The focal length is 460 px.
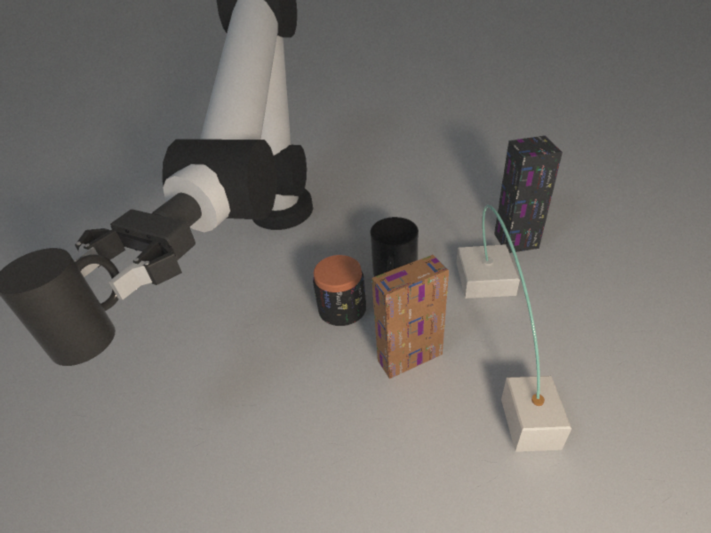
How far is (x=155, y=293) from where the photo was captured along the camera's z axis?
89.6 centimetres

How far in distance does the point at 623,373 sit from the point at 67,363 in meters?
0.73

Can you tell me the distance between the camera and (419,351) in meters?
0.70

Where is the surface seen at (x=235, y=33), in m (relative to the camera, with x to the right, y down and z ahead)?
(-0.198, -0.384, 0.761)

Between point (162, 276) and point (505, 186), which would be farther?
point (505, 186)

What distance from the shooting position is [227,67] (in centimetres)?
71.2

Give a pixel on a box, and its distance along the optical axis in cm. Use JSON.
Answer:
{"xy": [410, 314], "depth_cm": 63.7}

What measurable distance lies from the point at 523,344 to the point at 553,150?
1.073 ft

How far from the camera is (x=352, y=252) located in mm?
944

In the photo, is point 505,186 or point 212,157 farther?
point 505,186

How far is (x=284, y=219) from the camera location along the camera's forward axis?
1001mm

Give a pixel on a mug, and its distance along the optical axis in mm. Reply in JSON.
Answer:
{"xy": [393, 235], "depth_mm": 889}

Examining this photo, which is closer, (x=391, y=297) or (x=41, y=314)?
(x=41, y=314)

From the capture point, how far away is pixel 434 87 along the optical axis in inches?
61.58

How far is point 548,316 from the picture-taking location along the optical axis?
30.68 inches

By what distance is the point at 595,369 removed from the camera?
0.70m

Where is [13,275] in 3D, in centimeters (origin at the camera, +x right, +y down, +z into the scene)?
(-31.5, 0.9, 42.8)

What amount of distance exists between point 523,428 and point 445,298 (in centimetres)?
19.2

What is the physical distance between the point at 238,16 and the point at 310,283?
1.583 feet
